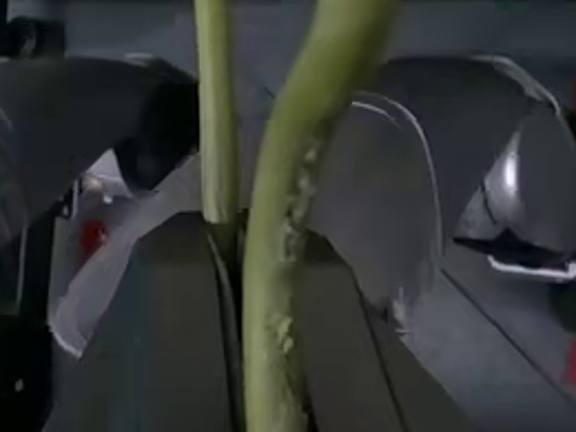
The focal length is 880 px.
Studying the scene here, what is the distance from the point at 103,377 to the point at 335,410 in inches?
0.74

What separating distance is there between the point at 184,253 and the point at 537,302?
790mm

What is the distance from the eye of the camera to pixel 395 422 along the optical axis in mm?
68

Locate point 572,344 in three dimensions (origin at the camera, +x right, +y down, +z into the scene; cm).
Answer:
(24.3, 11.1, 82.6)

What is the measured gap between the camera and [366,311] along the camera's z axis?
0.255 feet

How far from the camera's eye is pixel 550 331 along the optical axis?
83.3 centimetres

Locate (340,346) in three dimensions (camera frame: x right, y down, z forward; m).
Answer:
(0.004, 0.010, 0.073)

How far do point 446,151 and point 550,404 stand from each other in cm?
51.5

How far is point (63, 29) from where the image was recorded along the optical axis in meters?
1.046

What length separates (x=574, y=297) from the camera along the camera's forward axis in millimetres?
798

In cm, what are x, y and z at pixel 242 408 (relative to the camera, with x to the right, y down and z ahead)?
(-0.4, 1.4, 6.7)

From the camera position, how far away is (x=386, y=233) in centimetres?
33.3

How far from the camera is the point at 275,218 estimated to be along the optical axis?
67mm

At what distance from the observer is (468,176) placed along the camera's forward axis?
0.415 meters

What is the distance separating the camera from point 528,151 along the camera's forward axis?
0.502 metres
